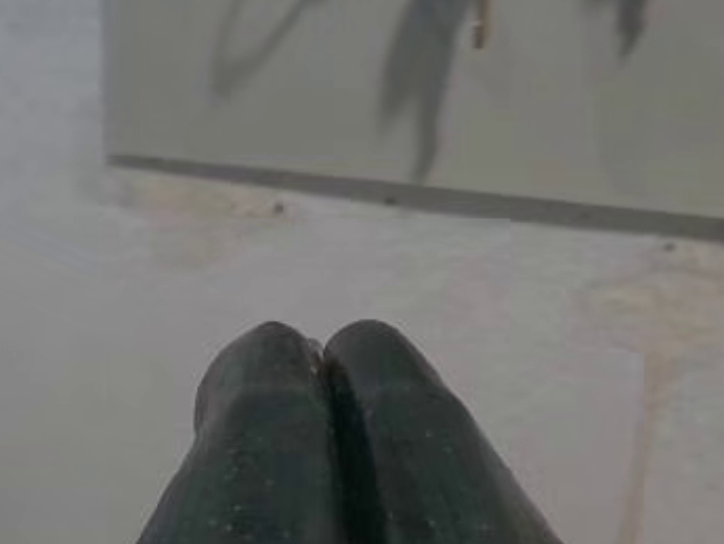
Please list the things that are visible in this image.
Dark gripper fingers, grey panel, shadows, pale stained surface
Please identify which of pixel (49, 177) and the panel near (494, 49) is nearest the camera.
the panel near (494, 49)
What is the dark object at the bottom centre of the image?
A pair of dark gripper fingers
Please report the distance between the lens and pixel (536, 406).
0.397 meters
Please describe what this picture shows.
Two dark, rounded gripper fingers extend over a pale, stained surface towards a flat grey panel with shadows cast across it.
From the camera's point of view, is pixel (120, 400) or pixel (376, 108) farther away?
pixel (120, 400)
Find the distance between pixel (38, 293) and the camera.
0.454 meters
